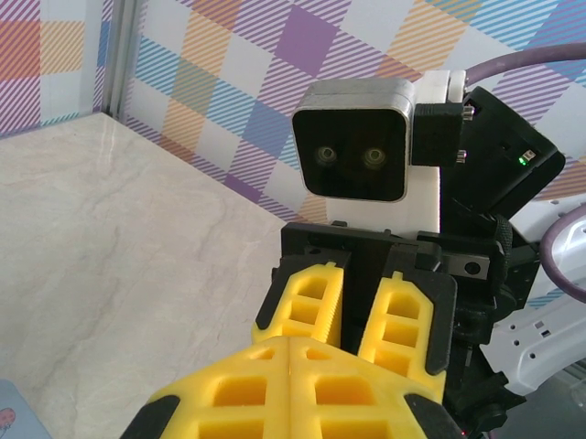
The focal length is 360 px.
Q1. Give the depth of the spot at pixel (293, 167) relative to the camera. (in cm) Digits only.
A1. 73

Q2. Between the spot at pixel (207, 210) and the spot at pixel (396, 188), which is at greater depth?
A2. spot at pixel (207, 210)

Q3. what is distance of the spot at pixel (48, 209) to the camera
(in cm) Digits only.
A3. 50

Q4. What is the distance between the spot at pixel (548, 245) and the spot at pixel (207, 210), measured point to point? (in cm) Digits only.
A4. 51

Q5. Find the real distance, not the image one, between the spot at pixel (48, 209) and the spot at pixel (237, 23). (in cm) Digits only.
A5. 44

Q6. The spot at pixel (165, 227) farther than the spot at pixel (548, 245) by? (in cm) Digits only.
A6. 31

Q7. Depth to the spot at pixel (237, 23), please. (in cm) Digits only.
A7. 64

